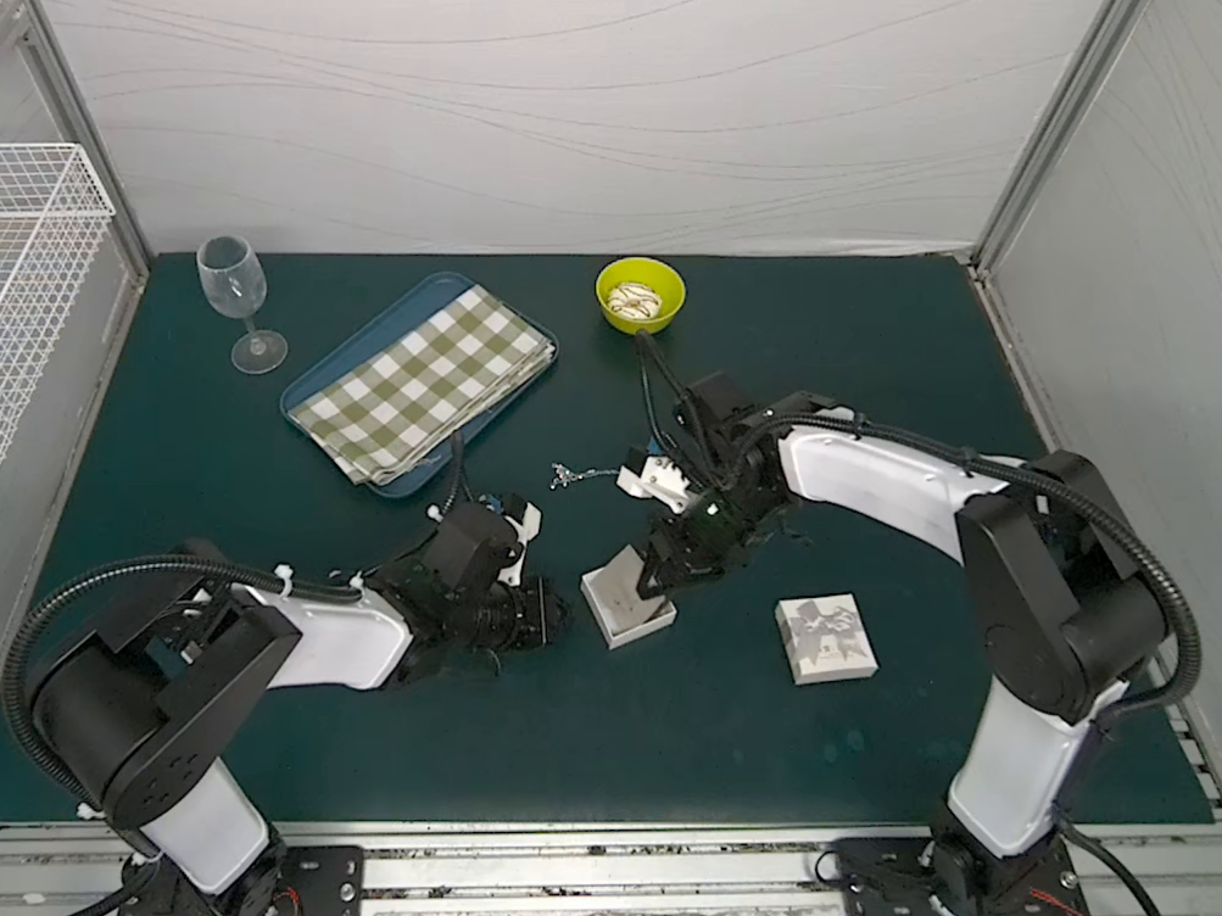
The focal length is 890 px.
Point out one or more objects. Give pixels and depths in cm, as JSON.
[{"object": "yellow-green plastic bowl", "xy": [667, 281], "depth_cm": 116.5}, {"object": "clear wine glass", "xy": [230, 274], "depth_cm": 99.7}, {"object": "green checked cloth", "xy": [403, 405], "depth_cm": 107.7}, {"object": "aluminium base rail", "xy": [440, 895], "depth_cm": 76.4}, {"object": "blue rectangular tray", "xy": [377, 340], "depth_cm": 114.1}, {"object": "white striped item in bowl", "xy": [634, 300], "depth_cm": 115.3}]
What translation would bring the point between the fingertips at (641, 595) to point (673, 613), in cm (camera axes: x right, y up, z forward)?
3.2, -2.0, 0.5
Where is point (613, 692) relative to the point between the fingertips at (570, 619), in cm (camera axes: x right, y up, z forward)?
4.1, -6.2, -2.9
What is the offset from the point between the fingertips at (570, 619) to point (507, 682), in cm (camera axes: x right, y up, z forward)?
-6.3, -5.0, -3.6
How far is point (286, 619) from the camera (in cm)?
50.2
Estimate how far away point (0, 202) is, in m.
0.81
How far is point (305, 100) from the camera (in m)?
1.05
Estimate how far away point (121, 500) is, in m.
1.01
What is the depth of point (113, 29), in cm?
99.0
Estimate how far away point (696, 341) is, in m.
1.19
